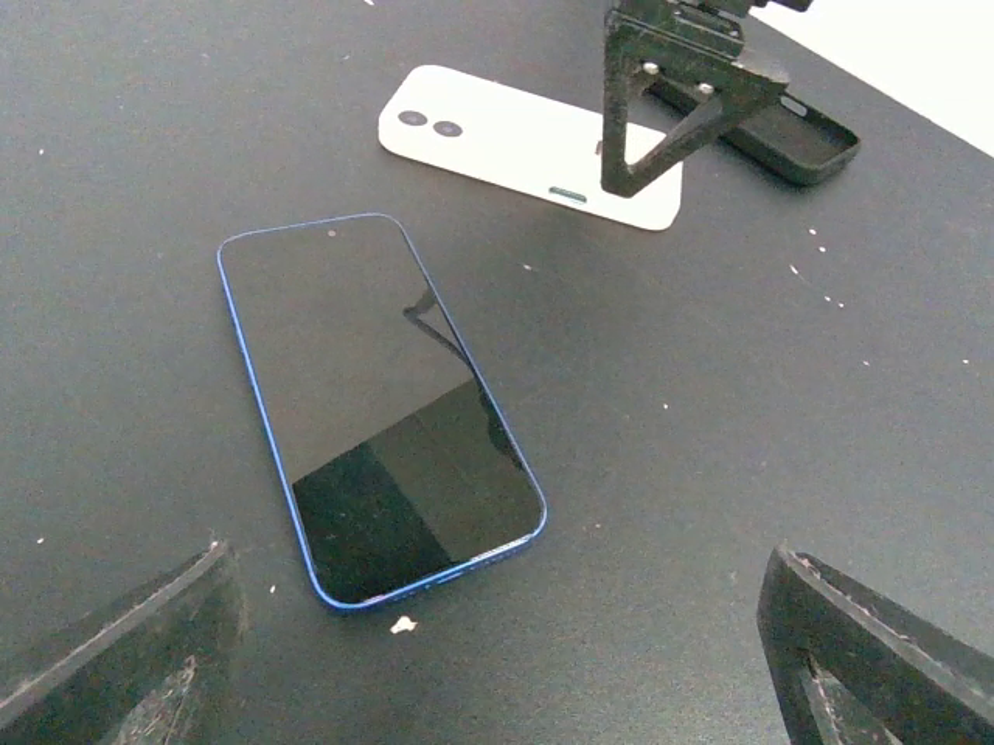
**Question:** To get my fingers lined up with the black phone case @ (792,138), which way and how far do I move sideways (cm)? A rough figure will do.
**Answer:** 17 to the right

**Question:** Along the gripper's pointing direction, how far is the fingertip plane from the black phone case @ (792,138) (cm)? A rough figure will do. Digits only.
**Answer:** 33

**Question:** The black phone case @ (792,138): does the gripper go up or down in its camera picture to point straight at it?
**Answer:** up

